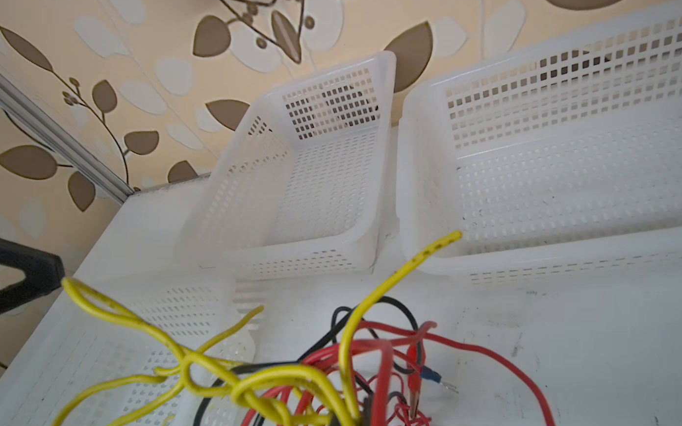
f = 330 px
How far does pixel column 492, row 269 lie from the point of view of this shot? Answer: about 23.5 cm
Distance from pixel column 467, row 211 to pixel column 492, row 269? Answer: about 16.7 cm
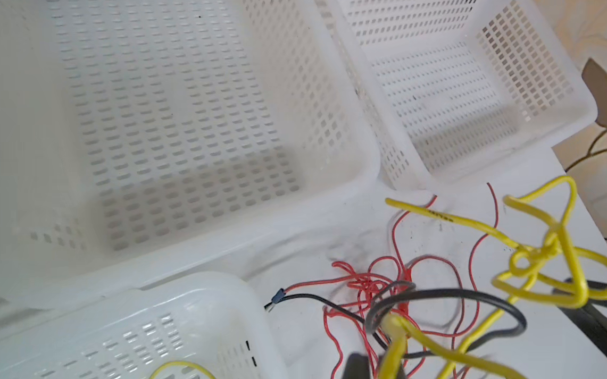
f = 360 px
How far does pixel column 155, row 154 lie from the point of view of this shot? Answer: about 37.2 cm
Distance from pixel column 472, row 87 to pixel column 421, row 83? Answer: about 9.7 cm
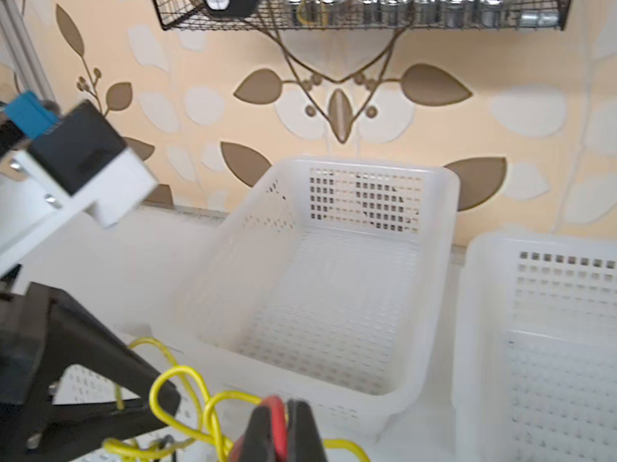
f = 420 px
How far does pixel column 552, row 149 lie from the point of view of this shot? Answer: about 52.0 cm
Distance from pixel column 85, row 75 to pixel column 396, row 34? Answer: about 55.0 cm
